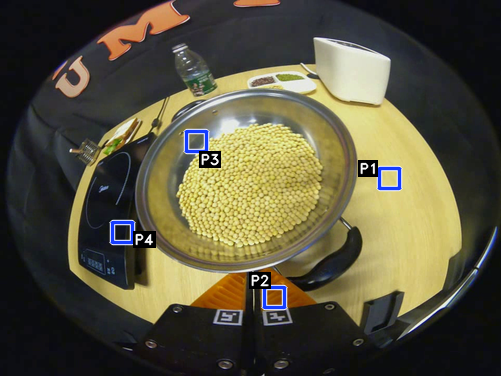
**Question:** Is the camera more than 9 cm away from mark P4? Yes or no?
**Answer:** yes

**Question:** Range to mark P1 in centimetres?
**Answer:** 18.7 cm

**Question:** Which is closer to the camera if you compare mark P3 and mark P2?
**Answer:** mark P2

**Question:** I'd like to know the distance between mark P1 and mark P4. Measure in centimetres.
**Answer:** 39.8 cm

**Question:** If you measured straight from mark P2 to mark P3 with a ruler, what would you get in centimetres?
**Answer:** 23.4 cm

